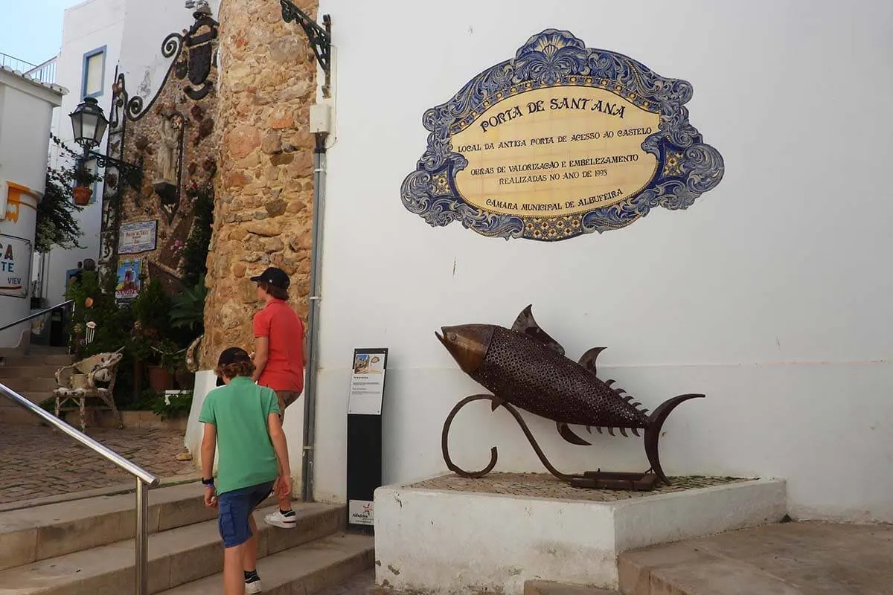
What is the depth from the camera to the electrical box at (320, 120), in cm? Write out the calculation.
Opposite edges: (320, 102), (320, 133)
Actual size across the view ≈ 26.0 cm
Size in the image = 133 − 102 = 31 px
Focal length ≈ 710 px
Depth = focal length × actual size / size in the image = 710 × 26.0 / 31 = 595.5 cm
